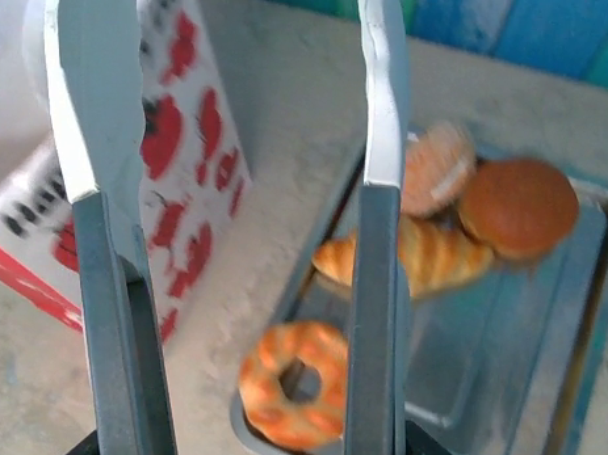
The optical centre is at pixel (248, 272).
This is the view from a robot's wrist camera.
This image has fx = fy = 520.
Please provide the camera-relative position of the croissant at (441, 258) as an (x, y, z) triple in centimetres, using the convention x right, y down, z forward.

(16.2, -1.1, 43.1)

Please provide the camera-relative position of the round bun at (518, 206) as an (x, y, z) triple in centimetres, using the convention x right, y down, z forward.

(22.7, -5.6, 43.1)

